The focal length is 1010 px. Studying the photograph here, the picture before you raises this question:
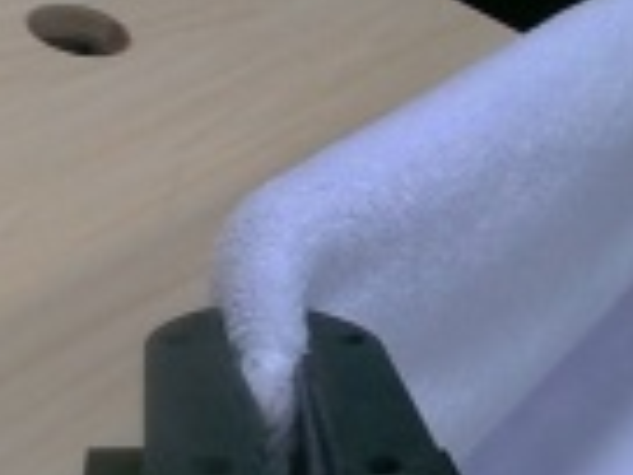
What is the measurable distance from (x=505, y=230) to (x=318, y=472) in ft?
0.36

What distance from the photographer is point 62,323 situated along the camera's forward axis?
0.32 m

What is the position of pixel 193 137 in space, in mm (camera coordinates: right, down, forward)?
(-53, -42, 431)

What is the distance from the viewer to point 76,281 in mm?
336

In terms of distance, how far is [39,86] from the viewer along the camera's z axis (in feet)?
1.40

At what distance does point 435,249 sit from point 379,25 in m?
0.43

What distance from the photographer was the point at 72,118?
1.359ft

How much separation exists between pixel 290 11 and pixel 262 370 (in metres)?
0.48

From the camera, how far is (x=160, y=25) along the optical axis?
50.3cm

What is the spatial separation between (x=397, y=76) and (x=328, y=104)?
0.06 metres

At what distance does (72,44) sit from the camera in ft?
1.53

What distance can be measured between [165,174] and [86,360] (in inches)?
4.52

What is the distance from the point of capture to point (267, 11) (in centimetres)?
55.3

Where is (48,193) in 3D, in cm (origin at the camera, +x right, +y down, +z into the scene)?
(-10.0, -1.7, 37.0)

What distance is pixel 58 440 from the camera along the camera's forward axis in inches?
11.01

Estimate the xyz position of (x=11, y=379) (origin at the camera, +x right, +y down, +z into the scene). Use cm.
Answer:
(-9.2, 4.2, 29.2)

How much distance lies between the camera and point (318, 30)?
555mm

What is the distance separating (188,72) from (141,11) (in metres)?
0.06
